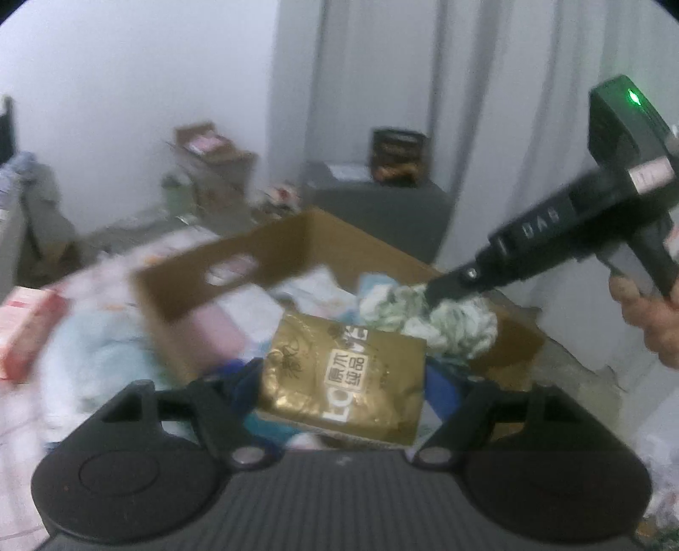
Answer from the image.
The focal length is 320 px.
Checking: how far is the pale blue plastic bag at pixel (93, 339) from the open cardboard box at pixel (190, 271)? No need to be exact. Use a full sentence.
As the crow flies, the pale blue plastic bag at pixel (93, 339) to the open cardboard box at pixel (190, 271) is 0.16 m.
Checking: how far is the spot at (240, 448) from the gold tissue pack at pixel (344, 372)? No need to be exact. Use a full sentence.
As the crow flies, the spot at (240, 448) to the gold tissue pack at pixel (344, 372) is 0.07 m.
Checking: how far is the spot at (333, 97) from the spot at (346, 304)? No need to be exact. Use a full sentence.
As the crow flies, the spot at (333, 97) to the spot at (346, 304) is 1.39 m.
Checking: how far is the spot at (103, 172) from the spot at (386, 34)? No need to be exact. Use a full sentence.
As the crow flies, the spot at (103, 172) to the spot at (386, 34) is 1.66 m.
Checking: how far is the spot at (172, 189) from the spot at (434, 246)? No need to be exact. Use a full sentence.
As the crow flies, the spot at (172, 189) to the spot at (434, 246) is 1.38 m.
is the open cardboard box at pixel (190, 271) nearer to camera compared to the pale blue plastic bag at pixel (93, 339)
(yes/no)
No
